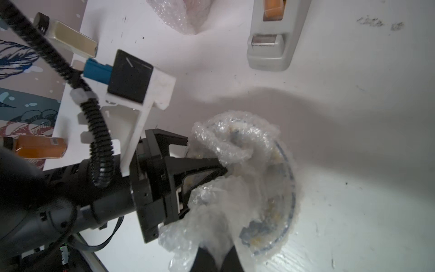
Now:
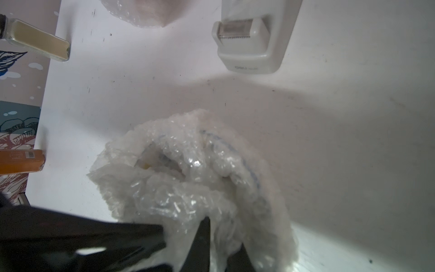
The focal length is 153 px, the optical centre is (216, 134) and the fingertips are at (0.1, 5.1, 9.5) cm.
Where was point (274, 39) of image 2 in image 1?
[288, 47]
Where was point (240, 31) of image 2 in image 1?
[267, 41]
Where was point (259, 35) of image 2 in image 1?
[279, 44]
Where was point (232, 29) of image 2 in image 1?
[261, 40]
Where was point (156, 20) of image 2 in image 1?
[193, 28]
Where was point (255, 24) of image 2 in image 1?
[278, 38]
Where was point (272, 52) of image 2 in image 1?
[286, 56]
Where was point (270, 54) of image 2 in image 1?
[284, 57]
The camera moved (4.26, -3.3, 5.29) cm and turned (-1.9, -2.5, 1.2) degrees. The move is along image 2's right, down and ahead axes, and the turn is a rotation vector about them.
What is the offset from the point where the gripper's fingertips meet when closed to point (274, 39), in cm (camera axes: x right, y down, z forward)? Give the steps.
In image 1: (288, 47)
Lens distortion: small
Without the rotation = (288, 47) rotated by (1.9, 2.5, -1.2) degrees = (296, 36)
Disparity in x = 296 − 274 = 22 px
Pixels from centre = 296 − 216 = 80 px
Depth = (focal length × move right − pixels from centre × move ahead) / disparity = (153 × 4.26 − 80 × 5.29) / 22 = (651.78 − 423.2) / 22 = 228.58 / 22 = 10.4 cm
Right of the camera ≈ 4.0 cm
Down from the camera ≈ -6.1 cm
From the fingertips = (right, down, depth) − fingertips = (4.0, -6.1, 10.4) − (0.1, 5.1, 9.5) = (3.9, -11.2, 0.9) cm
Between the fingers? no
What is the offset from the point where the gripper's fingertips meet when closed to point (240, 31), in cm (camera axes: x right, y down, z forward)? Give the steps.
In image 1: (267, 41)
Lens distortion: small
Without the rotation = (267, 41) rotated by (1.9, 2.5, -1.2) degrees = (274, 31)
Disparity in x = 274 − 240 = 34 px
Pixels from centre = 274 − 216 = 58 px
Depth = (focal length × move right − pixels from centre × move ahead) / disparity = (153 × 4.26 − 58 × 5.29) / 34 = (651.78 − 306.82) / 34 = 344.96 / 34 = 10.1 cm
Right of the camera ≈ 1.6 cm
Down from the camera ≈ -6.4 cm
From the fingertips = (right, down, depth) − fingertips = (1.6, -6.4, 10.1) − (0.1, 5.1, 9.5) = (1.5, -11.5, 0.6) cm
Between the fingers? no
